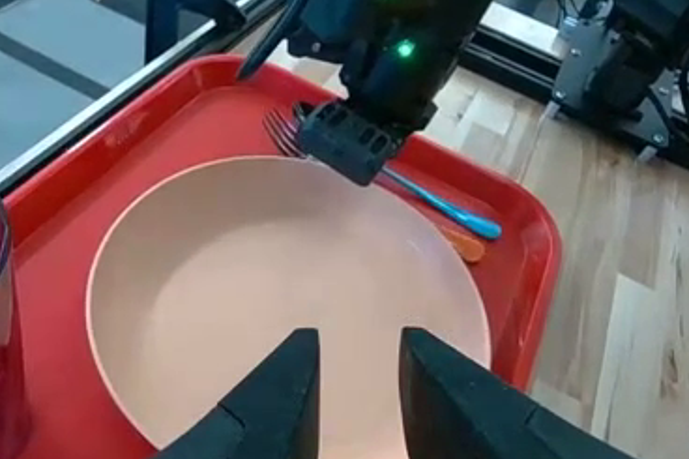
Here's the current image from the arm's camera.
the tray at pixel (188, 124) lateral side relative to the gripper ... Left
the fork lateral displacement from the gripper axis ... Right 12.2 centimetres
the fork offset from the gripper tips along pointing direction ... 39.2 centimetres
